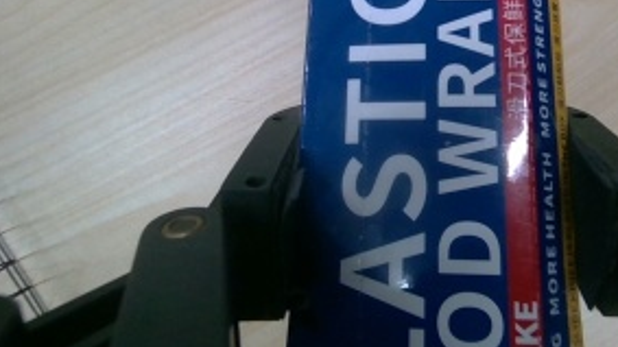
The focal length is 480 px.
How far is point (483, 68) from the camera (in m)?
0.087
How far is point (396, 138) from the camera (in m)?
0.085
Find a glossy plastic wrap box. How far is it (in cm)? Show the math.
Location: (435, 234)
Endpoints: (304, 109), (562, 109)
Apparent span = 562 - 304 = 258 px
Physical span ≈ 4.7 cm
Distance = focal length * physical span / apparent span = 480 * 4.7 / 258 = 8.7 cm
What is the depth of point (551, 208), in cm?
8.1
